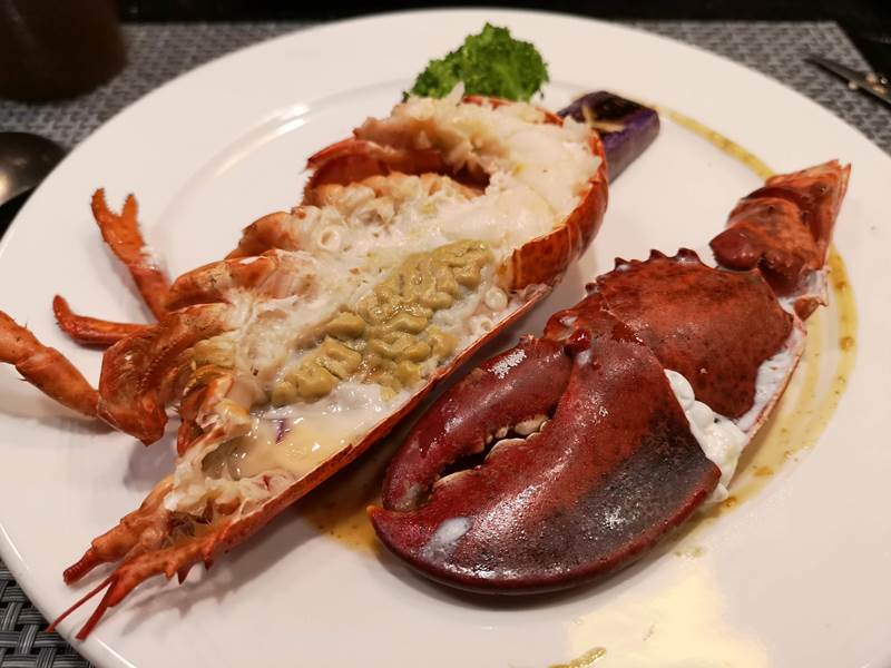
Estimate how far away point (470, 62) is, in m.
0.27
